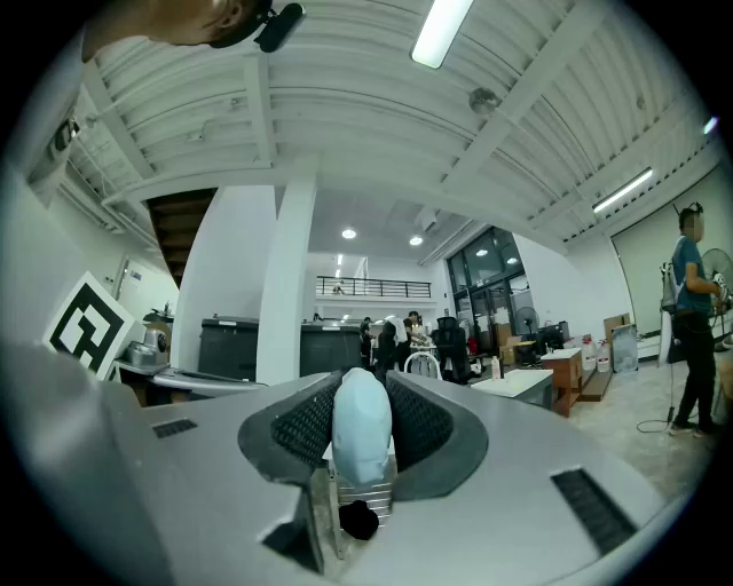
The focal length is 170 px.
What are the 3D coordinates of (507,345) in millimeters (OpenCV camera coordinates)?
(3851, 1524, 3817)

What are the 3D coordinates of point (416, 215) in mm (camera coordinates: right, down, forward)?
(1716, -2522, 5556)

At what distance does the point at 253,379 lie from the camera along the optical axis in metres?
1.009

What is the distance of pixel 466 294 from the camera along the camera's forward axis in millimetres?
5881

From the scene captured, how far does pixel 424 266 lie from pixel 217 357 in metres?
7.513

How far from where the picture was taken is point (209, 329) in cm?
100.3

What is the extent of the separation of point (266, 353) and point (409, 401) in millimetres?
1007

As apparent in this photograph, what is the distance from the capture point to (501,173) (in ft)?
4.781

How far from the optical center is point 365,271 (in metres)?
6.973

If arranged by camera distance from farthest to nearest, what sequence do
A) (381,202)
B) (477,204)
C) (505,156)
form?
(381,202) → (477,204) → (505,156)

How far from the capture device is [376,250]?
707.1cm

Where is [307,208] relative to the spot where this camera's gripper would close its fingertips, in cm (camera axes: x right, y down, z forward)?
(-42.7, -64.8, 107.2)

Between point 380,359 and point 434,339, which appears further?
point 434,339

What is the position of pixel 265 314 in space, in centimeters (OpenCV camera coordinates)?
(-58.2, 14.4, 91.1)

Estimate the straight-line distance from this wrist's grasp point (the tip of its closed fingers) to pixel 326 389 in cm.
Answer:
2.3

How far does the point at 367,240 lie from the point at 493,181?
5382 mm

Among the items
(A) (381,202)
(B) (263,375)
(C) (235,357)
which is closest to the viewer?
(B) (263,375)

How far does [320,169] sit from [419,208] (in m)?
4.713

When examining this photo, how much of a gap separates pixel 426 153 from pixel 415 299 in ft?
19.614

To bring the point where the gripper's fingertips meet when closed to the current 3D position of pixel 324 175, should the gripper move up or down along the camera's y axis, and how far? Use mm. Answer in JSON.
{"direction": "up", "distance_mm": 1109}

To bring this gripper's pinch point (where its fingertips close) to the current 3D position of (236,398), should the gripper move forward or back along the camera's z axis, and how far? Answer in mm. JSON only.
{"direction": "back", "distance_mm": 50}

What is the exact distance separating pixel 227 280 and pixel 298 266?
102.8 centimetres

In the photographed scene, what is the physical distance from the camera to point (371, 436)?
2.81 inches

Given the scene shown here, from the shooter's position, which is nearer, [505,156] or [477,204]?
[505,156]

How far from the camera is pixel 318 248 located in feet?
23.217

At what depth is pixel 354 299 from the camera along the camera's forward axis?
679.9 cm

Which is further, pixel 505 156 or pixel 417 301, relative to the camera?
pixel 417 301
